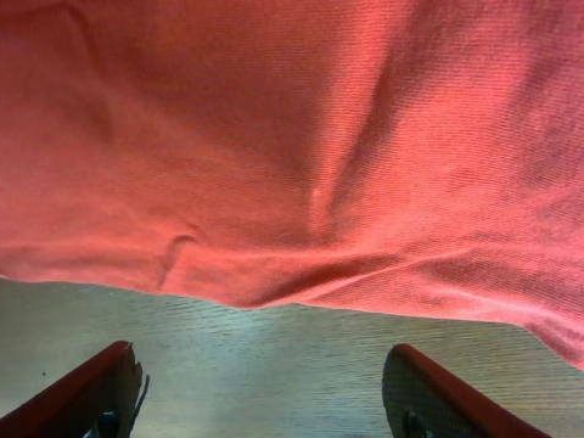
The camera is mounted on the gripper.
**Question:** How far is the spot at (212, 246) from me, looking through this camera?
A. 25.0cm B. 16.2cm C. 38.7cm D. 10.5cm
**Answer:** B

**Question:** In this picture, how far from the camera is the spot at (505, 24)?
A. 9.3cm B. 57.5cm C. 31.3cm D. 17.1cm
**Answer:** A

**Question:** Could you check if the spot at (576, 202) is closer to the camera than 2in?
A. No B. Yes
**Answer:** A

